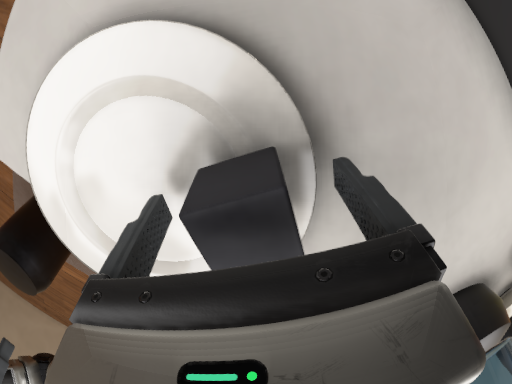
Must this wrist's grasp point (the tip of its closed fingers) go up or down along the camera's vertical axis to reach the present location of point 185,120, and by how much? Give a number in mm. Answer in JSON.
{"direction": "up", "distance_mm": 44}

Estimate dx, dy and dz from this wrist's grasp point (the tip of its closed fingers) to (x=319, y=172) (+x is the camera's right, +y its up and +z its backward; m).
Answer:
(0.052, 0.013, -0.020)

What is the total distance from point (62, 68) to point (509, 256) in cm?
64.4

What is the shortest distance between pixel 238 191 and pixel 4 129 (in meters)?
0.245

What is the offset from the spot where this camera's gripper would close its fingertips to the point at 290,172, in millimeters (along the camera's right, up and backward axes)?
(27, 11, -1)

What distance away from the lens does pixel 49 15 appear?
3.90 inches

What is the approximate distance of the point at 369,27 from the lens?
12.0cm

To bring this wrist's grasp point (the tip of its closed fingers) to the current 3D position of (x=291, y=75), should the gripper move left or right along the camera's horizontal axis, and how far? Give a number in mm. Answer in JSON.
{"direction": "right", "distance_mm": 27}

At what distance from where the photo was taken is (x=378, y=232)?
0.089 metres

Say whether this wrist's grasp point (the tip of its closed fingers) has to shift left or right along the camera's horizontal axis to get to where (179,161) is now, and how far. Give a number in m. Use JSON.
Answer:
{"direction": "left", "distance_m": 0.047}

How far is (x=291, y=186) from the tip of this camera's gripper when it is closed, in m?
0.029

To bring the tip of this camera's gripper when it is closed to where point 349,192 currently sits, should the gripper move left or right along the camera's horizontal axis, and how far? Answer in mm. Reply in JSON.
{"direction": "right", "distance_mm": 55}

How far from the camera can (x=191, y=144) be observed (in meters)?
0.154

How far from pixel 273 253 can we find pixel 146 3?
0.167m

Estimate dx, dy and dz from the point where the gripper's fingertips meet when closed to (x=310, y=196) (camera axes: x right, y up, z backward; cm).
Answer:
(4.2, -0.4, -0.9)

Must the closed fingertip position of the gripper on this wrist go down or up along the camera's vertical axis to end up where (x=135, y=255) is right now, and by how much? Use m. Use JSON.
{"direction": "down", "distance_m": 0.032}

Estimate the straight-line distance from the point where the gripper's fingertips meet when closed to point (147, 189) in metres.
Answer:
0.078

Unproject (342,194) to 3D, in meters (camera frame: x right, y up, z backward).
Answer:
(0.050, -0.001, -0.134)

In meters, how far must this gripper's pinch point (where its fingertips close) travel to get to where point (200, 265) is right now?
0.095

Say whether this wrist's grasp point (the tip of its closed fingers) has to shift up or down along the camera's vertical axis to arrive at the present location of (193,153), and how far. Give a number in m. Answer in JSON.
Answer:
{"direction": "up", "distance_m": 0.024}
